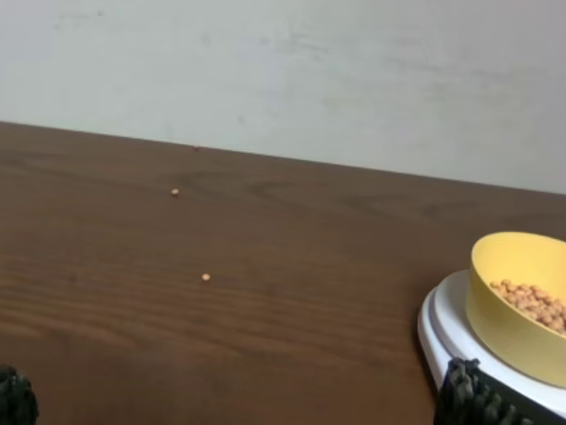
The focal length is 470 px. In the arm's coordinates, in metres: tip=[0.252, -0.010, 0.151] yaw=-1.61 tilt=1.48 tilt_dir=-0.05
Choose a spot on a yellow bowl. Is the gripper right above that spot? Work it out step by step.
Yellow bowl: at (537, 347)
Spot straight below the gripper: below the image
Gap right in the image ≈ 0.188 m
Gap up in the image ≈ 0.129 m
Image right, in the arm's axes = (cos(yaw), sin(yaw)) = (cos(-1.61), sin(-1.61)) = (-0.039, -0.999)
Image up, in the arm's axes = (-sin(yaw), cos(yaw)) = (0.999, -0.039)
Move = gap right · image right + gap up · image up = 0.188 · (-0.039, -0.999) + 0.129 · (0.999, -0.039) = (0.122, -0.193) m
Goal = tip + move = (0.252, -0.010) + (0.122, -0.193) = (0.374, -0.203) m
Length of the move = √(0.122² + (-0.193)²) = 0.228 m
Lined up (within 0.02 m)? 0.228 ≥ 0.02, so no
